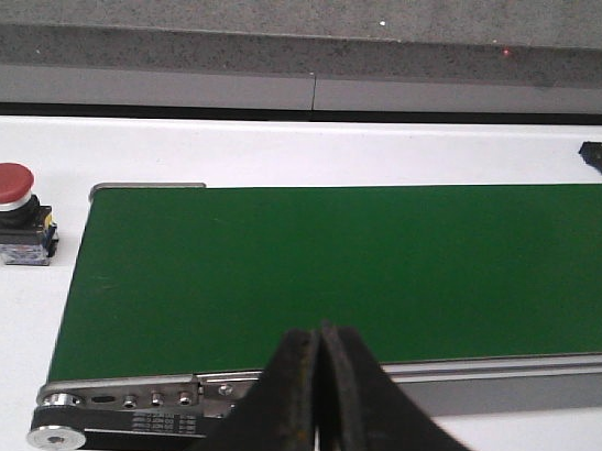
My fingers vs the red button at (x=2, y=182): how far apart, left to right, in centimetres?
left 21.0 cm
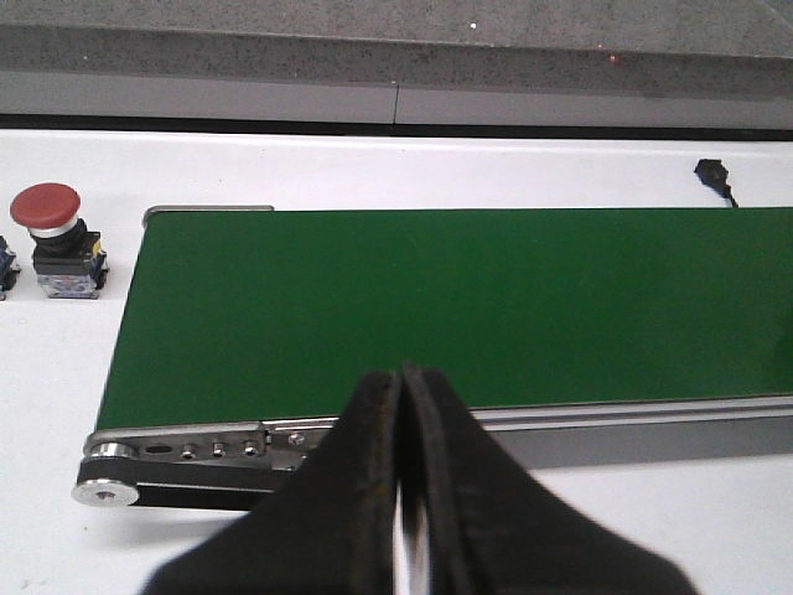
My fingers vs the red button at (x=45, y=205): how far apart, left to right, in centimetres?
left 20.9 cm
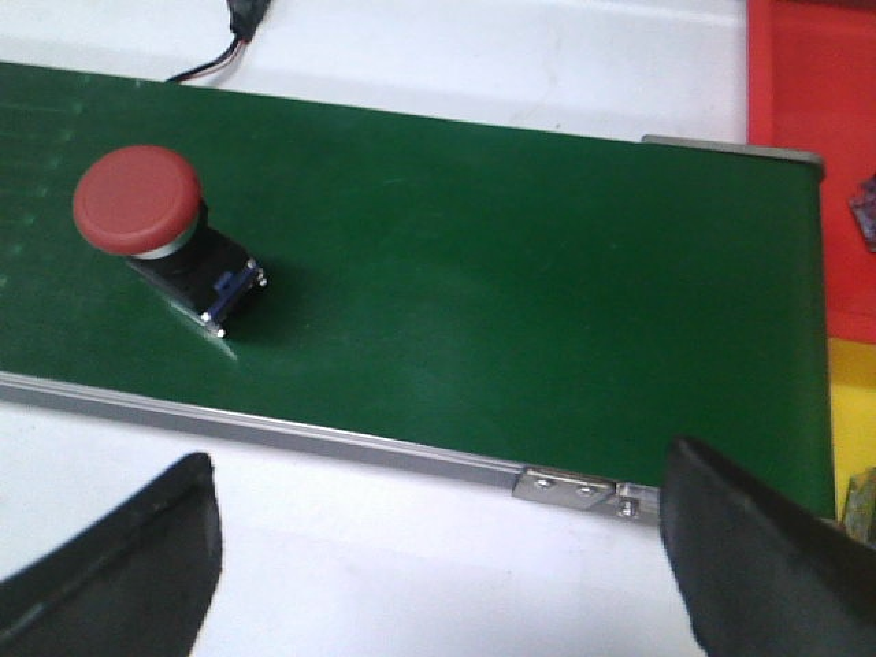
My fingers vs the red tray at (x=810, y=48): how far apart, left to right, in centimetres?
right 21.6 cm
